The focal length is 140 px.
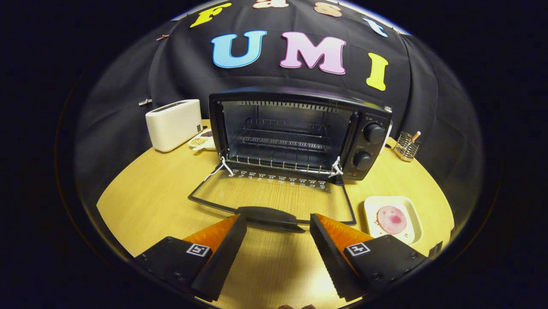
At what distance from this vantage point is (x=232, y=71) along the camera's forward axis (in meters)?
0.568

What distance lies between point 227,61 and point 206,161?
0.635 metres

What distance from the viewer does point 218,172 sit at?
0.298 meters

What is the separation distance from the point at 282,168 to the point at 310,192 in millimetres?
77

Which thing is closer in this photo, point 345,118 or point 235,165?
point 345,118

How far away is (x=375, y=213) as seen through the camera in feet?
0.666

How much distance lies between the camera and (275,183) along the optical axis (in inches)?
10.82

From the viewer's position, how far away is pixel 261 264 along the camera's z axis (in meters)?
0.136

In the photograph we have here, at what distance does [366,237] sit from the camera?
77mm

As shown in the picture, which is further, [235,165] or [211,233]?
[235,165]

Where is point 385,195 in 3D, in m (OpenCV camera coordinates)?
(0.251, 0.094, 0.244)

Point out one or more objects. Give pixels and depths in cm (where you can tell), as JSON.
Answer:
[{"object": "white toaster", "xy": [173, 124], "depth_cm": 34.5}, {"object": "oven", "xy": [299, 133]}, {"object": "small white dish", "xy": [202, 140], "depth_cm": 41.6}, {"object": "wire holder", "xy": [406, 146]}, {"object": "food", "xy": [391, 219]}, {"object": "wire rack", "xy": [284, 143]}]

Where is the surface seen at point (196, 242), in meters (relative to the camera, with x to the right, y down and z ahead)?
(-0.062, 0.071, 0.074)

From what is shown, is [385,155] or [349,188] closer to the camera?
[349,188]

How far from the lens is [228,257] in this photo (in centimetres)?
7.6

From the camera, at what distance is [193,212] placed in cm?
20.3

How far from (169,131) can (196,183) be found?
0.244m

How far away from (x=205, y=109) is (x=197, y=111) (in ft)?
1.031
